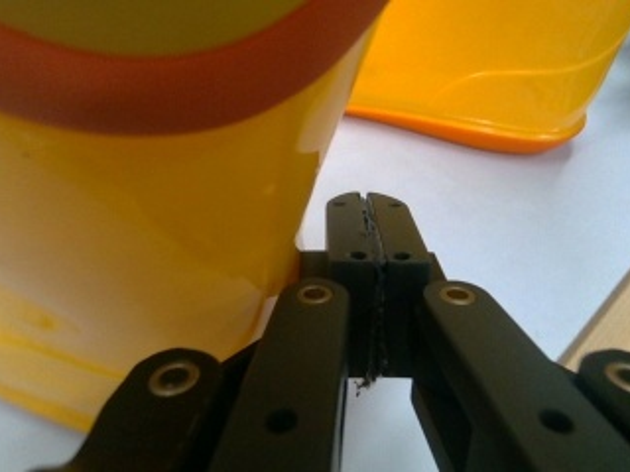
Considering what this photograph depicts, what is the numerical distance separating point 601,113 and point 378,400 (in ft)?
0.705

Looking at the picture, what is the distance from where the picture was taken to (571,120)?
19.3 centimetres

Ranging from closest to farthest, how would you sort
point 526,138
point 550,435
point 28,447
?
point 550,435 < point 28,447 < point 526,138

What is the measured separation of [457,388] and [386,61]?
0.519ft

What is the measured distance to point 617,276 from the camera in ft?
0.546

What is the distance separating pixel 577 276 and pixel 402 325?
11.5 cm

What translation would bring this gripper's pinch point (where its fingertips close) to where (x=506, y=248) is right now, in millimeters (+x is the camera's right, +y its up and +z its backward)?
(68, -10, -62)

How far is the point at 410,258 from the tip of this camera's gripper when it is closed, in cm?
2.4

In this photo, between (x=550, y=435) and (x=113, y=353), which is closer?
(x=550, y=435)

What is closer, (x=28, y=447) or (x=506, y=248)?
(x=28, y=447)

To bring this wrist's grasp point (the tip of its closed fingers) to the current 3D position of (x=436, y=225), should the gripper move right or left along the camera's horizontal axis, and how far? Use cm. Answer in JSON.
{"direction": "right", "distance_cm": 4.0}

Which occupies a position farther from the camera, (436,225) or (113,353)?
(436,225)

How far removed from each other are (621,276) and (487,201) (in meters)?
0.061

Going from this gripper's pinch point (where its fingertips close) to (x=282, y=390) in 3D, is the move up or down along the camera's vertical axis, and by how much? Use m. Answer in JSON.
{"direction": "down", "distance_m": 0.025}

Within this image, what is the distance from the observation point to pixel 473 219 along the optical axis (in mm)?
177

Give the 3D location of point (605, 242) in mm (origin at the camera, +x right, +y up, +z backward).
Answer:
(125, -3, -176)

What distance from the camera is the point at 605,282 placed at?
0.164 meters

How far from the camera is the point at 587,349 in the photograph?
0.493 feet

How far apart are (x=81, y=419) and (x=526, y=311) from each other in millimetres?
148

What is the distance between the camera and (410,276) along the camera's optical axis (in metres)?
0.087

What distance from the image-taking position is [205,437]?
56mm

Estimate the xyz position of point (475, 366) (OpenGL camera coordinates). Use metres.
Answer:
(0.023, -0.019, -0.059)

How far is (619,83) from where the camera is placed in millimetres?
256

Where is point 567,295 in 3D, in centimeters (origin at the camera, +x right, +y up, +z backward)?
(9.7, -2.3, -15.9)

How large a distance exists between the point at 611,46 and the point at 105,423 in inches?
8.32

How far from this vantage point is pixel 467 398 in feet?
0.196

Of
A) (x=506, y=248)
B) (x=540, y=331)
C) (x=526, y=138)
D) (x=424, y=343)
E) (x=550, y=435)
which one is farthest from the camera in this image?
(x=526, y=138)
